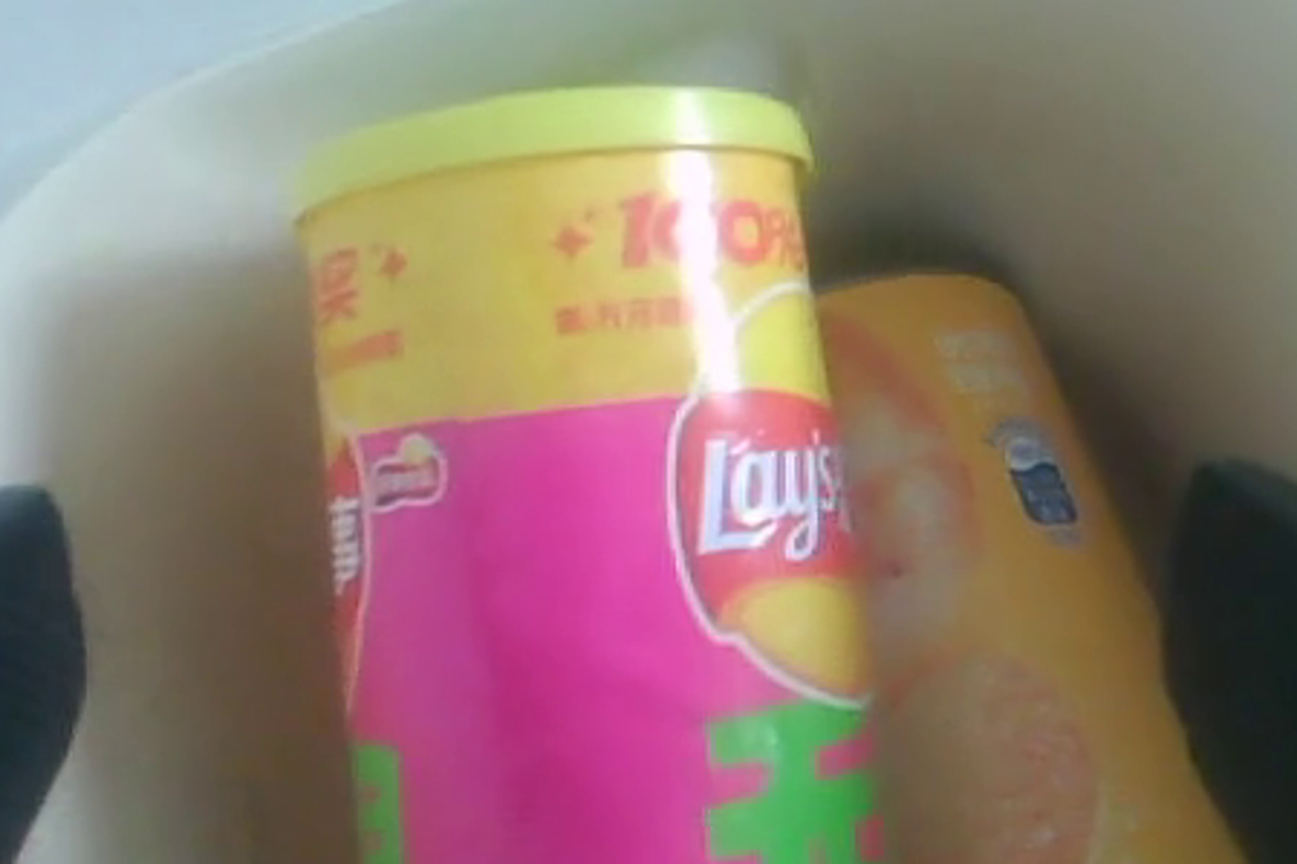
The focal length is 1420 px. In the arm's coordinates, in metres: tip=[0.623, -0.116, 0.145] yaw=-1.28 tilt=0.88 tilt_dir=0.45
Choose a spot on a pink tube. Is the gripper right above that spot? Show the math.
Pink tube: at (547, 784)
Where the gripper would land: (706, 723)
Gap right in the image: about -0.017 m
Gap up in the image: about -0.007 m
Image right, in the arm's axes = (cos(yaw), sin(yaw)) = (cos(-1.28), sin(-1.28)) = (0.287, -0.958)
Image up, in the arm's axes = (-sin(yaw), cos(yaw)) = (0.958, 0.287)
Move = gap right * image right + gap up * image up = -0.017 * (0.287, -0.958) + (-0.007) * (0.958, 0.287) = (-0.012, 0.014) m
Goal = tip + move = (0.623, -0.116) + (-0.012, 0.014) = (0.611, -0.102) m
Distance to move = sqrt((-0.012)^2 + 0.014^2) = 0.018 m
Lined up (within 0.02 m)? 0.018 < 0.02, so yes
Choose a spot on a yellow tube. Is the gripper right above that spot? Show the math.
Yellow tube: at (1006, 723)
Where the gripper would land: (706, 723)
Gap right in the image: about 0.034 m
Gap up in the image: about 0.009 m
Image right, in the arm's axes = (cos(yaw), sin(yaw)) = (cos(-1.28), sin(-1.28)) = (0.287, -0.958)
Image up, in the arm's axes = (-sin(yaw), cos(yaw)) = (0.958, 0.287)
Move = gap right * image right + gap up * image up = 0.034 * (0.287, -0.958) + 0.009 * (0.958, 0.287) = (0.018, -0.030) m
Goal = tip + move = (0.623, -0.116) + (0.018, -0.030) = (0.641, -0.146) m
Distance to move = sqrt(0.018^2 + (-0.030)^2) = 0.035 m
Lined up (within 0.02 m)? 0.035 >= 0.02, so no
